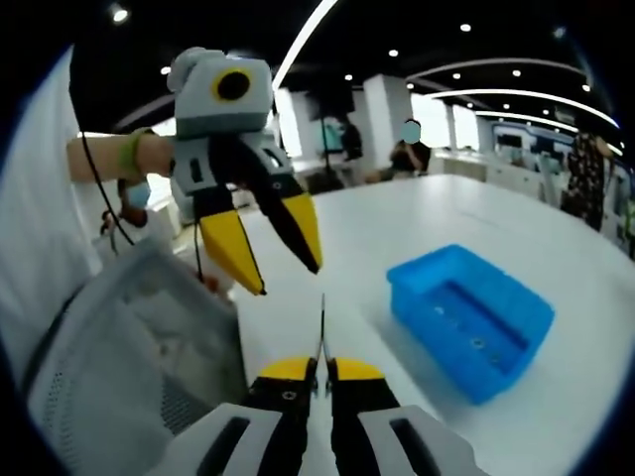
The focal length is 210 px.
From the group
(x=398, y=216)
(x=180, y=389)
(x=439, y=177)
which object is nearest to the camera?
(x=180, y=389)

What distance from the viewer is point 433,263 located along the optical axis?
9.17 inches

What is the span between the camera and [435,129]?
3956 millimetres

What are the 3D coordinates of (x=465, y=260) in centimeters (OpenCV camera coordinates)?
(18.6, 0.9, 22.2)

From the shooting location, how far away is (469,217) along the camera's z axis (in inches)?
17.20

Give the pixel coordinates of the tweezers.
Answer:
(321, 327)

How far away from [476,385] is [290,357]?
0.179 metres

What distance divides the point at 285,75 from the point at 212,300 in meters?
4.341

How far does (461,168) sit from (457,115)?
129.23 inches

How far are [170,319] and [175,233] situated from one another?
407.5 centimetres

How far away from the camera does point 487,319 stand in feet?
0.584

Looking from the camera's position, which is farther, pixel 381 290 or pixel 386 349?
pixel 381 290

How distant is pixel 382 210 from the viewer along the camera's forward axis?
0.548m

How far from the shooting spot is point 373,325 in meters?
0.219

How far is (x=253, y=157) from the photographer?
134 mm

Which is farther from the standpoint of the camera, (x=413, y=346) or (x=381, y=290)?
(x=381, y=290)

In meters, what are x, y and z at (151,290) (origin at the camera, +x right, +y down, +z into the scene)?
(-0.177, 0.038, 0.166)

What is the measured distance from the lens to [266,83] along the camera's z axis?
4.40 inches
